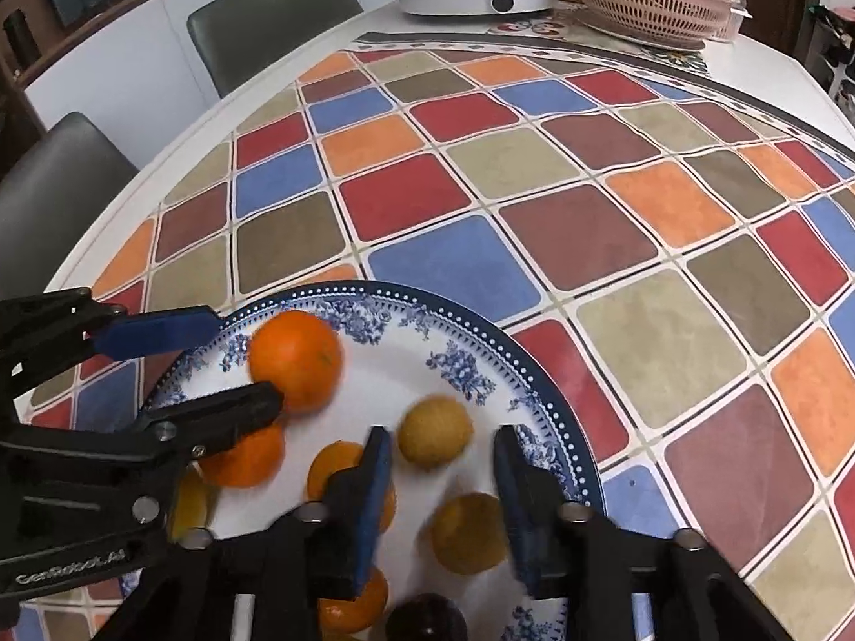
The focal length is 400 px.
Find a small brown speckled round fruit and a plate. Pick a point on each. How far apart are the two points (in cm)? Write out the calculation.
Small brown speckled round fruit: pixel (437, 429), depth ≈ 13.3 cm
Plate: pixel (412, 344), depth ≈ 16.6 cm
Gap in the image plane ≈ 3.0 cm
Depth gap = 16.6 − 13.3 = 3.3 cm
Total distance = √(gap in the image plane² + depth gap²) = √(3.0² + 3.3²) = 4.5 cm
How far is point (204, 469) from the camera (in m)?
0.130
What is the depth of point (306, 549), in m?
0.067
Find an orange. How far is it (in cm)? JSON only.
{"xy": [293, 353], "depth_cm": 13.1}
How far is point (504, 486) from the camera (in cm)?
9.4
